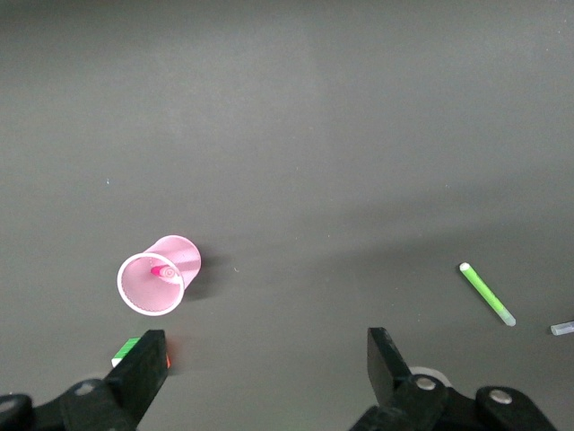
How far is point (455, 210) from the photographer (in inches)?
20.36

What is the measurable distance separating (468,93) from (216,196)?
38.9 centimetres

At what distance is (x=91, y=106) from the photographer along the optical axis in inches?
19.90

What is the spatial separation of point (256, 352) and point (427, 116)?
0.459 m

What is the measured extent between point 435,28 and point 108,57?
1.489ft

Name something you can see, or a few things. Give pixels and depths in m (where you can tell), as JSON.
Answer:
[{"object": "cup", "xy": [175, 256], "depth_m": 0.485}, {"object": "marker", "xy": [487, 294], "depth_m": 0.531}, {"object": "colour cube", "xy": [126, 350]}]

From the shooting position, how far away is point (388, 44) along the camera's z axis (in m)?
0.470

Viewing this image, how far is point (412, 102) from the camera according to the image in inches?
19.12

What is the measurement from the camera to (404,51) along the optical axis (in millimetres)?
471

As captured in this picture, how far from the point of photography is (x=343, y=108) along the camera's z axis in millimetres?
491

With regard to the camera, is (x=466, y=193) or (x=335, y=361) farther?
(x=335, y=361)

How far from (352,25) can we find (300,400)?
1.968 ft

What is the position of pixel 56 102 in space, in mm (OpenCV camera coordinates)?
(-342, -171, 506)

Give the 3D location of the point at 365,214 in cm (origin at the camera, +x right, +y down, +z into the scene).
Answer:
(11.4, -0.8, 52.5)

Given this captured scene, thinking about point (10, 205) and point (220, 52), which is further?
point (10, 205)

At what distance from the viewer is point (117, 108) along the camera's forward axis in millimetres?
505

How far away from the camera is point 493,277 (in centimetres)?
53.8

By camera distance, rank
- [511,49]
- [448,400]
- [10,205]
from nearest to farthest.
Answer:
[448,400], [511,49], [10,205]
